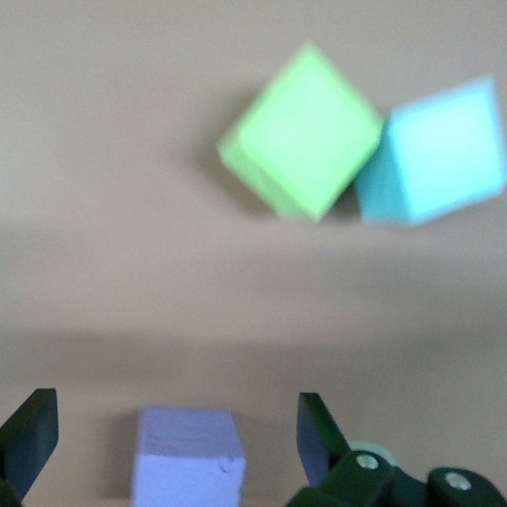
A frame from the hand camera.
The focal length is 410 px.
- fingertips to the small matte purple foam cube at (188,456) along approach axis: 2in
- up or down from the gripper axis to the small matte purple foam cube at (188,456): down
